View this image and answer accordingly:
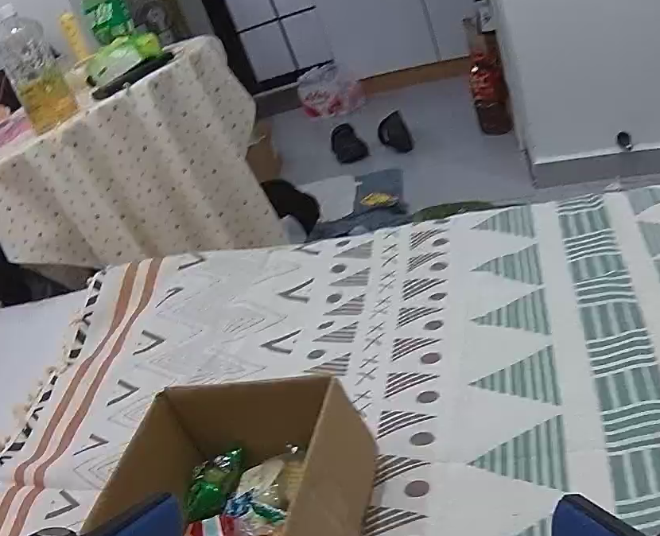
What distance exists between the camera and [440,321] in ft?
1.799

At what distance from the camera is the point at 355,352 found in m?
0.565

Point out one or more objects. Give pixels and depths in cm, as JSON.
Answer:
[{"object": "cloth-covered table", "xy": [110, 165], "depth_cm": 89.3}]

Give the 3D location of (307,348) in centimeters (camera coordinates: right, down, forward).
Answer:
(-2.3, 8.1, 59.9)

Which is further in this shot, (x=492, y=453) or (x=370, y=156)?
(x=370, y=156)

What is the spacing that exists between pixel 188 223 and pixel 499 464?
72.7 cm

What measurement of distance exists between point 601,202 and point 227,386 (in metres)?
0.462

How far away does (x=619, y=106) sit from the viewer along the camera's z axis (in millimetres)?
1446

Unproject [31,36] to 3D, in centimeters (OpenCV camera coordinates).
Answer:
(-47.6, -38.5, 81.4)

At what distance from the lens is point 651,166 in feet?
4.833

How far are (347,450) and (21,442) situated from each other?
474 millimetres

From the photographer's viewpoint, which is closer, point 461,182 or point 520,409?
point 520,409

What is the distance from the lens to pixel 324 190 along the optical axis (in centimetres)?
203.0

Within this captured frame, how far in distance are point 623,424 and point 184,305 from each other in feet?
1.793

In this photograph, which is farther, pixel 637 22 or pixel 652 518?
pixel 637 22

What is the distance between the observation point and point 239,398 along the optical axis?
0.414 meters

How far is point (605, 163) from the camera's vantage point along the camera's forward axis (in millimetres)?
1514

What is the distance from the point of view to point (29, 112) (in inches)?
33.80
